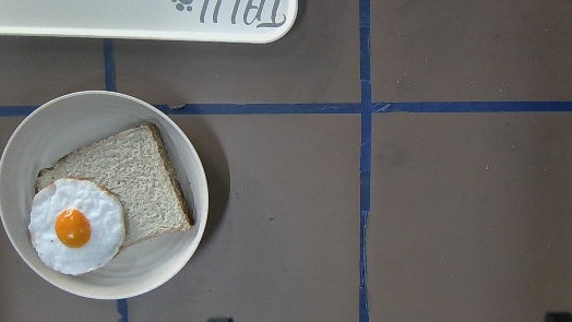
<question>In this picture, how far from the camera is the bread near [129, 164]? In meters, please. Roughly is fine.</question>
<answer>0.48 m</answer>
<question>In this picture, how far from the camera is the fried egg near [78, 222]? In meters, please. Roughly is fine.</question>
<answer>0.47 m</answer>
<question>the fried egg near [78, 222], width
In meters, please. Roughly is fine.</question>
<answer>0.09 m</answer>
<question>So how far is the bread near [129, 164] from the fried egg near [78, 222]? In meters, please. Roughly is fine.</question>
<answer>0.07 m</answer>
